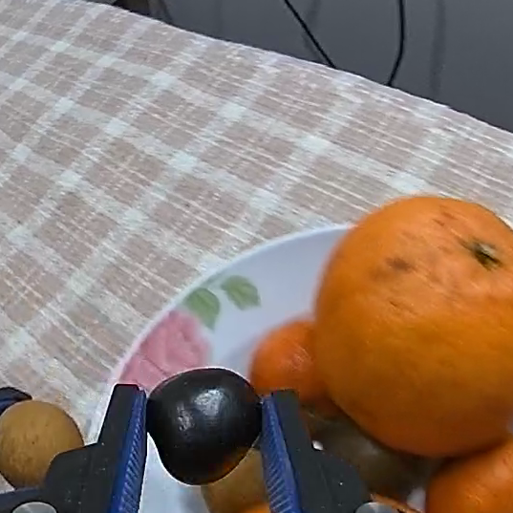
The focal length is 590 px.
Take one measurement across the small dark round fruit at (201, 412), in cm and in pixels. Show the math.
True span ≈ 2.4 cm
Edges: (182, 372), (230, 471)
Apparent span = sqrt((230 - 182)^2 + (471 - 372)^2) = 110 px
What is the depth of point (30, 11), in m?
0.401
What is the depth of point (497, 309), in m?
0.130
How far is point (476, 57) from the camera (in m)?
0.421
